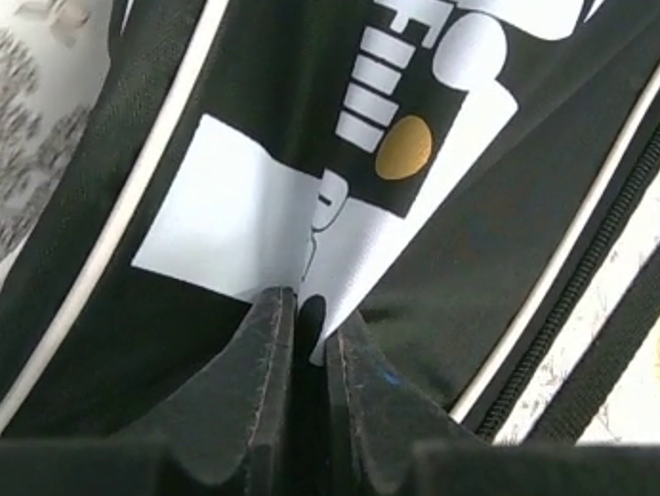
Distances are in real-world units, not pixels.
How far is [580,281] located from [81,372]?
14.0cm

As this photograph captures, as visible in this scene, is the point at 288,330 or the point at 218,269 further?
the point at 218,269

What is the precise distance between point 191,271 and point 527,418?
11.8cm

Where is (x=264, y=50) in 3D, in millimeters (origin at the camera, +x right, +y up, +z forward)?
(-13, 39, 146)

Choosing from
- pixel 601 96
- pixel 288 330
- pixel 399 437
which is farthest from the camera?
pixel 601 96

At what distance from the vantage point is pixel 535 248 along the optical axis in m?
0.20

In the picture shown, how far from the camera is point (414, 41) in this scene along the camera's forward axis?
141mm

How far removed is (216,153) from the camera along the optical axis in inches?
5.72

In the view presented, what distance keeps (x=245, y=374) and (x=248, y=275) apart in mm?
52

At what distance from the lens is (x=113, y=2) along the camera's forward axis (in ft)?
0.46

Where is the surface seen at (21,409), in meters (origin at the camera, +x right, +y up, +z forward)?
(-0.059, -0.031, 0.142)

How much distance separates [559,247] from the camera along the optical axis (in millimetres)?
209

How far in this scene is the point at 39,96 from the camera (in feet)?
0.45

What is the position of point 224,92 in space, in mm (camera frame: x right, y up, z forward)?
(-21, 30, 144)

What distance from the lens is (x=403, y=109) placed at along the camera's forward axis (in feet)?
0.46

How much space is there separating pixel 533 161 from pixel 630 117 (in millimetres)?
40

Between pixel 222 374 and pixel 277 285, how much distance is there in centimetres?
5.4

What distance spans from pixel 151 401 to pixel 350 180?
2.38 inches

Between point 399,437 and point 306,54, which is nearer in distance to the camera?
point 399,437

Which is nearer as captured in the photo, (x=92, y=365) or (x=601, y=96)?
(x=92, y=365)

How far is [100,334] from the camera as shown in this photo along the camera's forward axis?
0.14 m

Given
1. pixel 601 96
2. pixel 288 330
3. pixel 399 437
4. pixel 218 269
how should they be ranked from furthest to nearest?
pixel 601 96 > pixel 218 269 > pixel 288 330 > pixel 399 437

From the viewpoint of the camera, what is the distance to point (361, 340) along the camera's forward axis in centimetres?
11.9
